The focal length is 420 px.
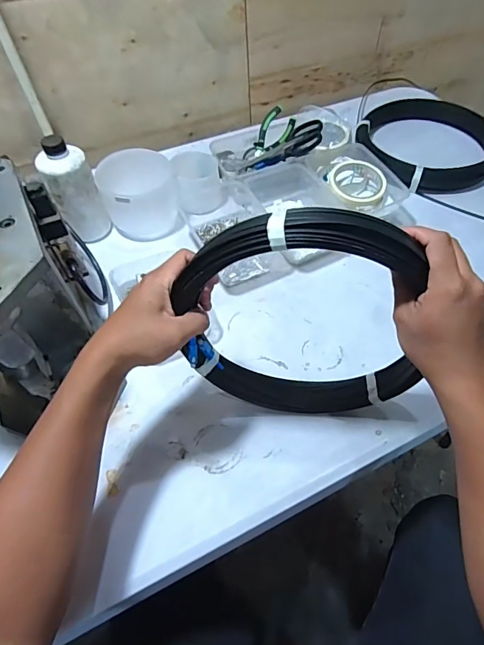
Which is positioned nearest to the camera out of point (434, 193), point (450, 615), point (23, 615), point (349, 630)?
point (23, 615)

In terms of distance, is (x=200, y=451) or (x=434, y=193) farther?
(x=434, y=193)

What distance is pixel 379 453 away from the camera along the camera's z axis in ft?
1.600

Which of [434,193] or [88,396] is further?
[434,193]

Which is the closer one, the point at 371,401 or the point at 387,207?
the point at 371,401

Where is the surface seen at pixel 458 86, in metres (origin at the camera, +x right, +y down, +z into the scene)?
(0.671, -0.724, 1.273)

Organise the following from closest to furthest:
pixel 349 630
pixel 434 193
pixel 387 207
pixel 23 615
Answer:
pixel 23 615, pixel 387 207, pixel 434 193, pixel 349 630

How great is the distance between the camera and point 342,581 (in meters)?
1.011

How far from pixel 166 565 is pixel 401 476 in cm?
92.6

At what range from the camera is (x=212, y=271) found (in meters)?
0.375

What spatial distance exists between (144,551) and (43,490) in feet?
0.508

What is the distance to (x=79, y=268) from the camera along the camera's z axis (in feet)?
1.969

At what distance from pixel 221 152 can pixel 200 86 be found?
27.1 cm

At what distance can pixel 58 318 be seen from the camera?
1.789ft

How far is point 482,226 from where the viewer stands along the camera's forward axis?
0.717 meters

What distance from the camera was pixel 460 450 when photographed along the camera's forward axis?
0.338 m

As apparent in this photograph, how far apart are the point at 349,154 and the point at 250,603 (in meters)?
1.014

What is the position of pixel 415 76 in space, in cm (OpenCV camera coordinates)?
(49.5, -69.0, 117.9)

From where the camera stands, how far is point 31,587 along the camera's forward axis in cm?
32.2

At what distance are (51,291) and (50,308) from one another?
0.023 metres

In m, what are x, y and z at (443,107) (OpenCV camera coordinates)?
(0.444, -0.468, 0.903)

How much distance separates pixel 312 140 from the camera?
0.725 m

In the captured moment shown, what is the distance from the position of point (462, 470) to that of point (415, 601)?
289 mm
